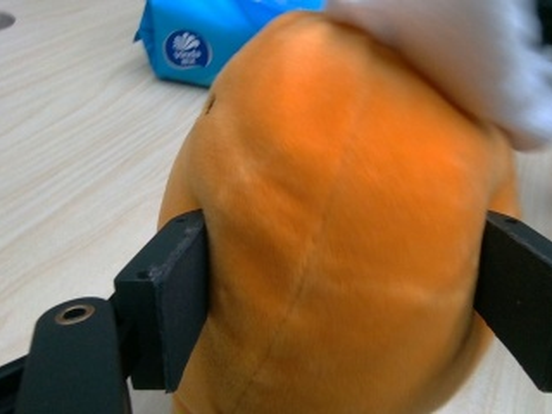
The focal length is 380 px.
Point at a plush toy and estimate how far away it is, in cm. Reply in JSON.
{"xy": [344, 168], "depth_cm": 7.2}
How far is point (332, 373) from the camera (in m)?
0.08
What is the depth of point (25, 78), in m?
0.28
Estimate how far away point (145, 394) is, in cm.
13.9
